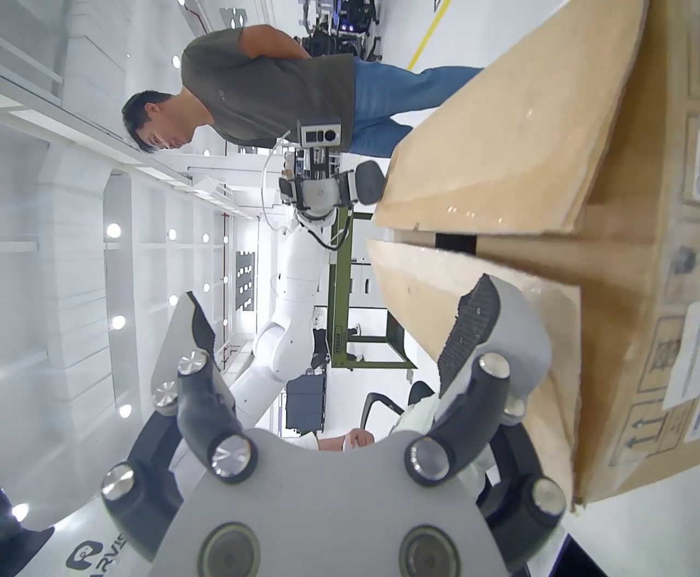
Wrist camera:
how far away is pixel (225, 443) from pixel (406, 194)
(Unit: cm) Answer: Best guess: 29.1 cm.
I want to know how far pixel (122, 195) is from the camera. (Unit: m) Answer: Pixel (122, 195) sits about 4.193 m away.
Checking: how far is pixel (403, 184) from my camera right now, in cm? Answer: The camera is 30.4 cm from pixel (403, 184).
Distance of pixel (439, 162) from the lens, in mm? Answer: I'd estimate 221 mm.
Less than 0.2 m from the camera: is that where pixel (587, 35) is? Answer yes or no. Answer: Yes.
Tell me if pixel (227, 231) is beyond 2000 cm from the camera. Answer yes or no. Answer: No.
